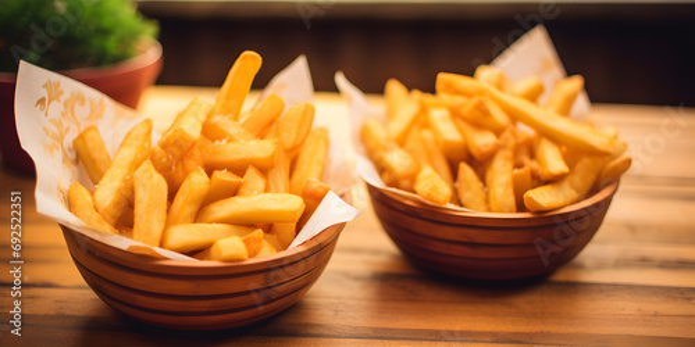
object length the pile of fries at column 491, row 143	17.2 cm
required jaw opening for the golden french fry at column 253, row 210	1.5 cm
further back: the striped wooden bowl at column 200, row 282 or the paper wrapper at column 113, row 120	The paper wrapper
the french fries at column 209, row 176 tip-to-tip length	14.6 cm
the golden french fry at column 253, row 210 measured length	5.7 cm
